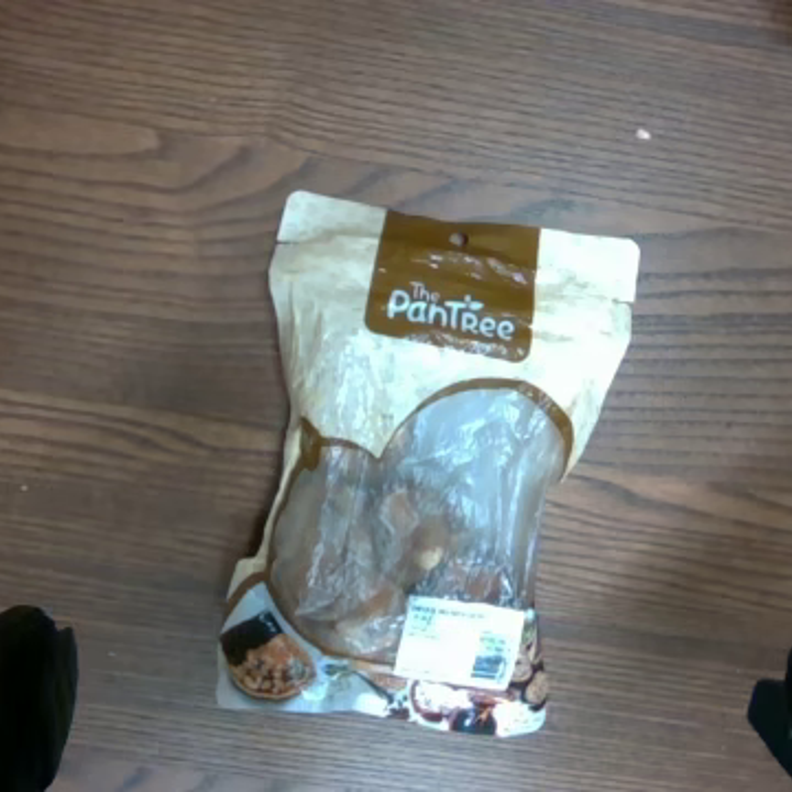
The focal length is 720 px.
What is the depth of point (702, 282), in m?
0.335
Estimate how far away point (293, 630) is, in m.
0.300
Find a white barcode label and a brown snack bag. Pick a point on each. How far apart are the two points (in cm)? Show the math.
White barcode label: at (460, 639), depth ~ 29.5 cm
Brown snack bag: at (456, 320), depth ~ 29.7 cm
Difference across the image ~ 13.2 cm
Depth difference = 29.7 - 29.5 = 0.2 cm
Total distance = sqrt(difference across the image**2 + depth difference**2) = sqrt(13.2**2 + 0.2**2) = 13.2 cm
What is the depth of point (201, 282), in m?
0.321
